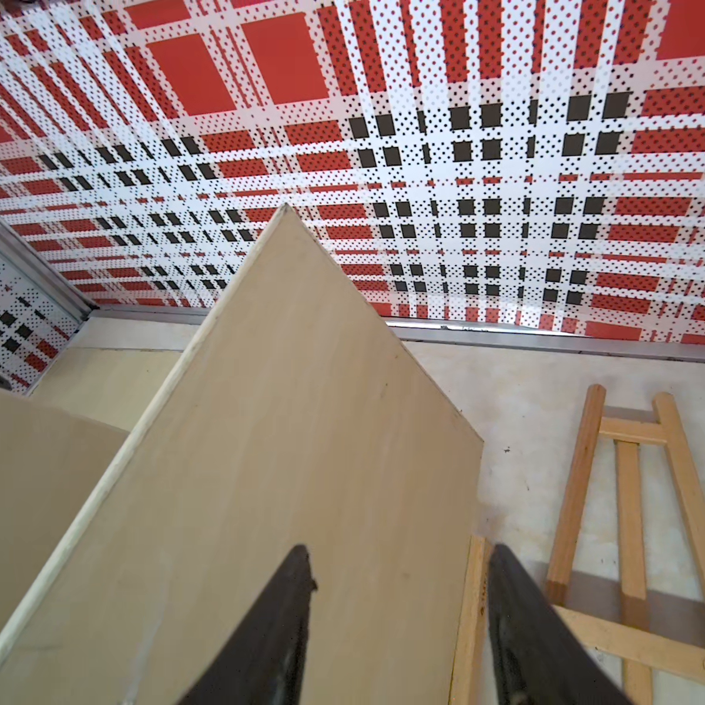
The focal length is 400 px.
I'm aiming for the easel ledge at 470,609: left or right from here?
right

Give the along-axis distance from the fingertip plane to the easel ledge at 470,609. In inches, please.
5.8

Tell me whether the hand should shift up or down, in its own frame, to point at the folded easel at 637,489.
down

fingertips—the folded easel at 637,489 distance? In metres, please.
0.402

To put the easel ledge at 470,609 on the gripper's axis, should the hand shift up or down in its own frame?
down

